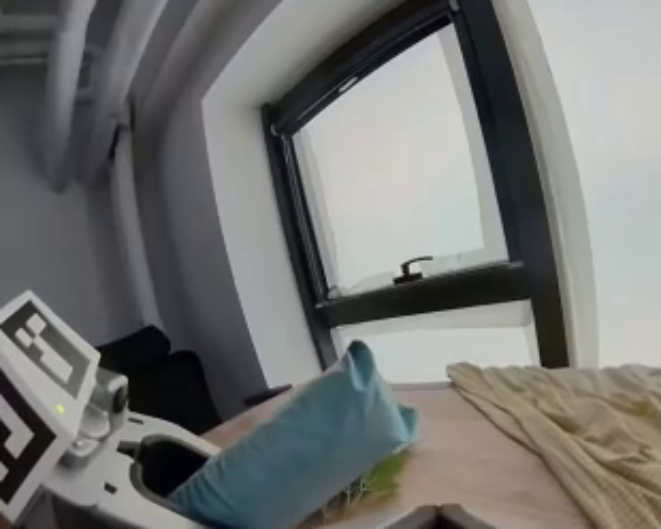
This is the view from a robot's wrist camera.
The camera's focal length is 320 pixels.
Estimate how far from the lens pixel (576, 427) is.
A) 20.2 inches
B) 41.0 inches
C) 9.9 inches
C
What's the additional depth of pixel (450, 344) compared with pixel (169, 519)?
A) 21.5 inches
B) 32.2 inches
B
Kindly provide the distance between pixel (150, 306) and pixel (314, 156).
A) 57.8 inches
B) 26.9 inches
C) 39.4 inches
C
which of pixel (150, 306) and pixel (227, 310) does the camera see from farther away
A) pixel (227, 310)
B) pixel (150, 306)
B
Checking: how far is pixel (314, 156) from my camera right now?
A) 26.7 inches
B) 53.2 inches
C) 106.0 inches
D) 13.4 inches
B
